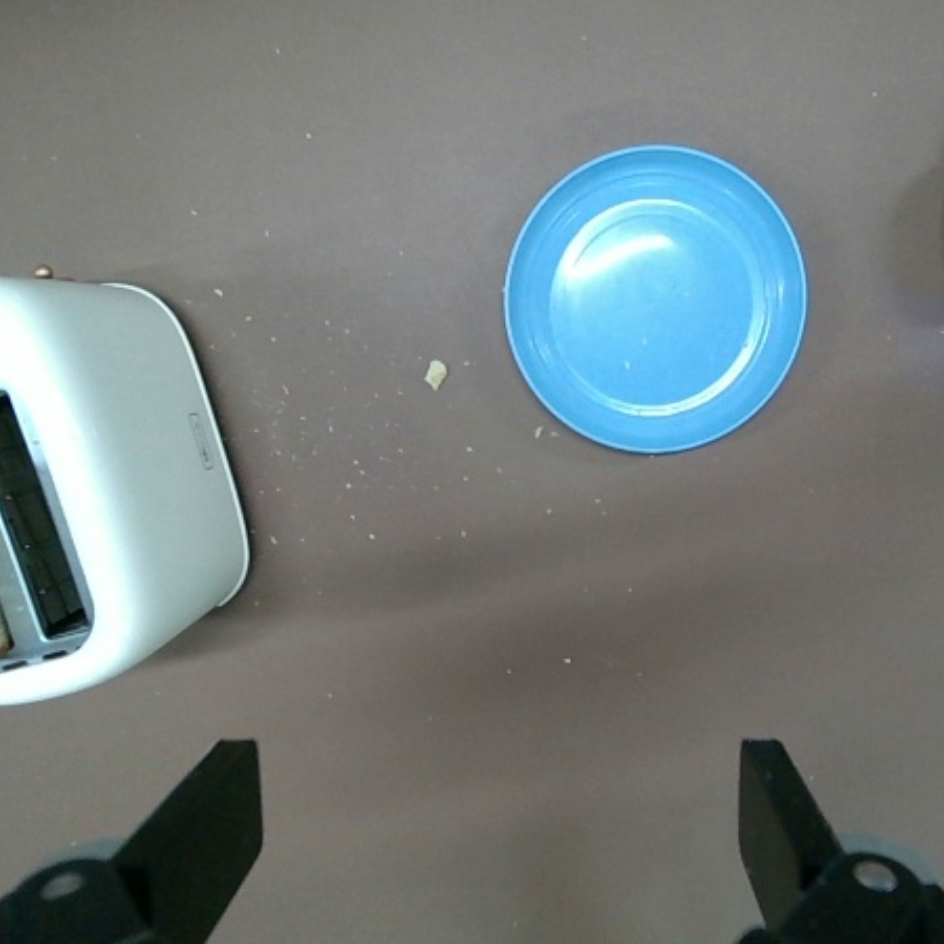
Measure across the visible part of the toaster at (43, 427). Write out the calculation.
Real span ≈ 21.1 cm
Opposite edges: (2, 278), (112, 676)
Apparent span = √((112 - 2)² + (676 - 278)²) = 413 px
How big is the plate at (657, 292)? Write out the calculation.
Real span ≈ 19.9 cm
Opposite edges: (548, 407), (764, 190)
Apparent span = √((764 - 548)² + (407 - 190)²) = 306 px
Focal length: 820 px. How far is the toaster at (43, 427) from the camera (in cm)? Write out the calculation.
Depth = focal length · real span / apparent span = 820 · 21.1 / 413 = 41.9 cm
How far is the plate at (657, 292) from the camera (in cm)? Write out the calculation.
Depth = focal length · real span / apparent span = 820 · 19.9 / 306 = 53.3 cm
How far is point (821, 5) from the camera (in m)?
0.530
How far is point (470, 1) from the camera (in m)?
0.528
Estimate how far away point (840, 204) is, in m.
0.547
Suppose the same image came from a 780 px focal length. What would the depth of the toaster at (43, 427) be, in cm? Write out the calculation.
Depth = focal length · real span / apparent span = 780 · 21.1 / 413 = 39.8 cm
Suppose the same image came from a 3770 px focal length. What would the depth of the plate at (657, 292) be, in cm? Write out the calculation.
Depth = focal length · real span / apparent span = 3770 · 19.9 / 306 = 245.2 cm
